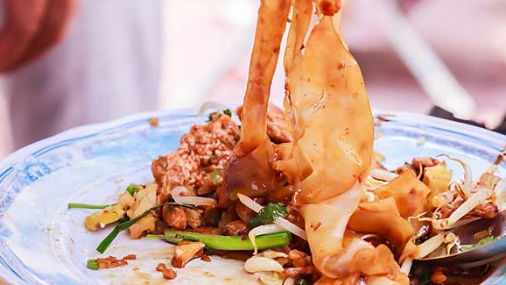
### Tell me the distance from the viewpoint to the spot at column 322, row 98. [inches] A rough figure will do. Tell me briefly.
20 inches from the camera.

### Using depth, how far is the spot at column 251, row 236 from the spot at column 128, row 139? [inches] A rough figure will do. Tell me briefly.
Looks like 5 inches.

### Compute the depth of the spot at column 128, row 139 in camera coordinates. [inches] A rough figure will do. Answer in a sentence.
That's 24 inches.

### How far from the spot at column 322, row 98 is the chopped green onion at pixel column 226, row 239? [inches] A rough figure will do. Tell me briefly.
About 3 inches.

